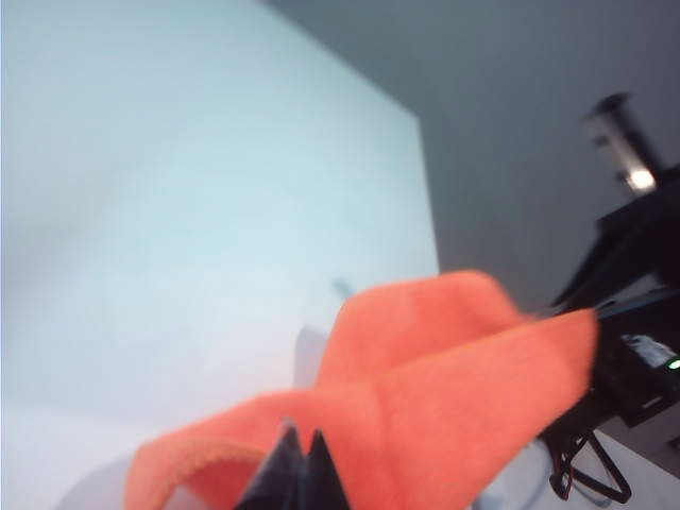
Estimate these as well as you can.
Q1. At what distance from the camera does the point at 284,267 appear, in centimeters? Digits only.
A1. 33.8

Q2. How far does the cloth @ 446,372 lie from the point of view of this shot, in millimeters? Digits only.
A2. 196

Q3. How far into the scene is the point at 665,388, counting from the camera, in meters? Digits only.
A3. 0.361

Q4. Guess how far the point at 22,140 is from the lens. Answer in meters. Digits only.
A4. 0.269

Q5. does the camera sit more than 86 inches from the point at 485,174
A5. nope

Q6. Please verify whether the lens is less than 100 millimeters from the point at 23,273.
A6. nope

